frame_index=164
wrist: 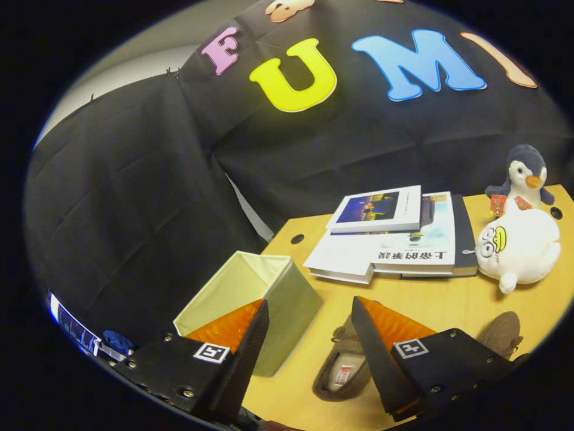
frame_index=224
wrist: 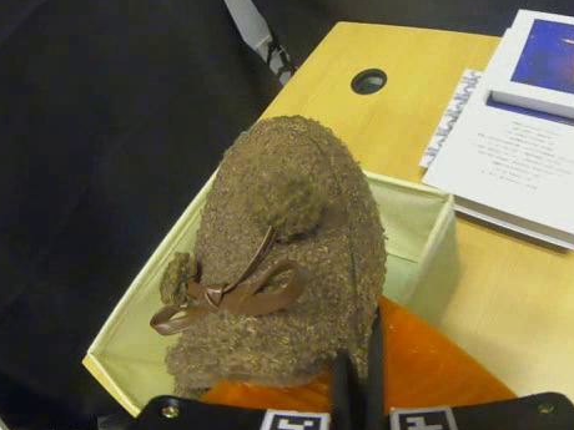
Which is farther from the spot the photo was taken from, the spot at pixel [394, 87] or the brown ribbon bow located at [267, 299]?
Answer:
spot at pixel [394, 87]
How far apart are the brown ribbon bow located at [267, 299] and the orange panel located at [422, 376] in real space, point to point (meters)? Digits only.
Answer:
0.049
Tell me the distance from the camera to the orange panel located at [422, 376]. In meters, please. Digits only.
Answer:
0.095
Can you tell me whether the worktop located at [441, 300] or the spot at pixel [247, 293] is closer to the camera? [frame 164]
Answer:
worktop located at [441, 300]
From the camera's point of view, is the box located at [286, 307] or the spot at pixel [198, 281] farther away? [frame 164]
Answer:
spot at pixel [198, 281]
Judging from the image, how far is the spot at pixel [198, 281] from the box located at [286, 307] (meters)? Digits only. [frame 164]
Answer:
0.776
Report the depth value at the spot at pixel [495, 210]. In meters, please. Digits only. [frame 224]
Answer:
0.329
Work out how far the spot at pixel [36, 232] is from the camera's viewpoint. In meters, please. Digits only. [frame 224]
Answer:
0.786
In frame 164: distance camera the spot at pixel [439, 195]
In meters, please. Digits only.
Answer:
0.387
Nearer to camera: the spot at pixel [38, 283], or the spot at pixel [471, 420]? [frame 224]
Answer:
spot at pixel [471, 420]
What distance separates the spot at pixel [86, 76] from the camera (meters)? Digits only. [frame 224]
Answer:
0.711
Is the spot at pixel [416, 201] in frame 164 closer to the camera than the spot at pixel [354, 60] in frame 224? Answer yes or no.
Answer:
yes
